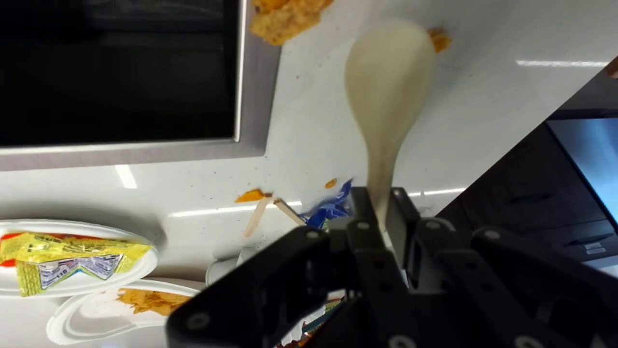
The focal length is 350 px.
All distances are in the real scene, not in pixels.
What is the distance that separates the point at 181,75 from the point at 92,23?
3.7 centimetres

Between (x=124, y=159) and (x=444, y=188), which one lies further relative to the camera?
(x=444, y=188)

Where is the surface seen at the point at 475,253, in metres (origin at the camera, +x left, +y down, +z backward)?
(-0.048, 0.023, -0.104)

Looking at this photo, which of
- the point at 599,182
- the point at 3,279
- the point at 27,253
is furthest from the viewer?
the point at 599,182

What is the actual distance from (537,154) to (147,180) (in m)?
1.94

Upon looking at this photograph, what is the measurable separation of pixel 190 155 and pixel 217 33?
0.08 m

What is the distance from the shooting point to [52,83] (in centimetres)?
14.9

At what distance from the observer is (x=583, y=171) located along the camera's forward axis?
5.717 ft

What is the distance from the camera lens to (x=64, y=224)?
21.2 centimetres

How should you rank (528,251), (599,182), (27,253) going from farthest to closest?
(599,182), (27,253), (528,251)

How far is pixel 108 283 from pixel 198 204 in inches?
5.32

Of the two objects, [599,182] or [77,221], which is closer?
[77,221]

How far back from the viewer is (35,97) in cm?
15.3

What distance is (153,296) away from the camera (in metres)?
0.39

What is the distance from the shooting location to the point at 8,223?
0.20m

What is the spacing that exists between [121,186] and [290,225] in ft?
0.49

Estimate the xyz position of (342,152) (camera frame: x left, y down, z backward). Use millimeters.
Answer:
(-20, -16, -235)

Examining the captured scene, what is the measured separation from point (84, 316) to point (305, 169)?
339mm

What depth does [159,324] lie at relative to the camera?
1.660 ft

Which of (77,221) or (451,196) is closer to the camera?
(77,221)

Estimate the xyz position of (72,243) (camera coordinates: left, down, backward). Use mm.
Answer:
(150, 43, -222)

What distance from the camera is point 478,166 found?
29.8cm

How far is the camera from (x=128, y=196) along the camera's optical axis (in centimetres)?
22.7
